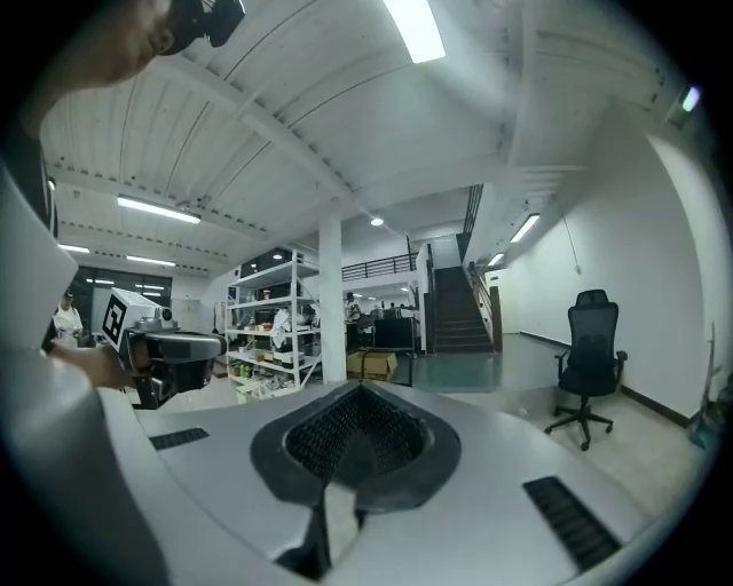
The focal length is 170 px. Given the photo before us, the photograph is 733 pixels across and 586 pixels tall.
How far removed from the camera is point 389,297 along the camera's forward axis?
9.114 m

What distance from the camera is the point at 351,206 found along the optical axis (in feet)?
7.467

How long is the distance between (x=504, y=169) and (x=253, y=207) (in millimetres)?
3432

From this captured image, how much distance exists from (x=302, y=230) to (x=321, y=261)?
0.869 m

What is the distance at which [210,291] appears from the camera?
468.5cm

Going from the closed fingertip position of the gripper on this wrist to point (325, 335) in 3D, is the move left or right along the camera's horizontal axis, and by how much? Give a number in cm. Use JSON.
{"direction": "left", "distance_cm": 46.6}

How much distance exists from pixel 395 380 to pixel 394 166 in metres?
2.734

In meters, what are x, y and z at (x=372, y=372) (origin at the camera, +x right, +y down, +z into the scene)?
(0.144, 1.029, 2.231)

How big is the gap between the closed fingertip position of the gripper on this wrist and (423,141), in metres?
2.188

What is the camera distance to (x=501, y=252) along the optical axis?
3.918m

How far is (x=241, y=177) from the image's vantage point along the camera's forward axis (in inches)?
64.19

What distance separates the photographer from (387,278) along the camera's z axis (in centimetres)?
820.5

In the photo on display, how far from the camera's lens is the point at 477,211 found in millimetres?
3396

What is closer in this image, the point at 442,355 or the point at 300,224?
the point at 300,224

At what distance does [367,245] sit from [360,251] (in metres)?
0.477

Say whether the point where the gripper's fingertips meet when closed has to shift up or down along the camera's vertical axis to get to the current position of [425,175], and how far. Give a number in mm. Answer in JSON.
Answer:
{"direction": "up", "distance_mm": 1541}

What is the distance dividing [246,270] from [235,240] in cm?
329.3

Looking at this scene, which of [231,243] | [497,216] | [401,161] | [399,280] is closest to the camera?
[401,161]

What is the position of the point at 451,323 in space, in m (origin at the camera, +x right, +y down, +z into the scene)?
(2.236, 0.667, 4.009)

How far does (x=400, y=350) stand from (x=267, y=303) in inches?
110.49

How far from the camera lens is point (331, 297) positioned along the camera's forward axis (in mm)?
2258

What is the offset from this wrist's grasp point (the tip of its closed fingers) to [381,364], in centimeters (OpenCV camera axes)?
(26.9, 84.6, 208.7)

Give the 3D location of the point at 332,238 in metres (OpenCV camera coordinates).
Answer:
(-0.420, -0.830, 2.381)

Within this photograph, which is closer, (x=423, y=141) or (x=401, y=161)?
(x=423, y=141)

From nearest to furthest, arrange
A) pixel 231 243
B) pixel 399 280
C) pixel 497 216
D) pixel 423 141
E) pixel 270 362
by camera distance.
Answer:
pixel 423 141 < pixel 270 362 < pixel 497 216 < pixel 231 243 < pixel 399 280

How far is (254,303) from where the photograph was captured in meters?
2.258

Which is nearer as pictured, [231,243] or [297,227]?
[297,227]
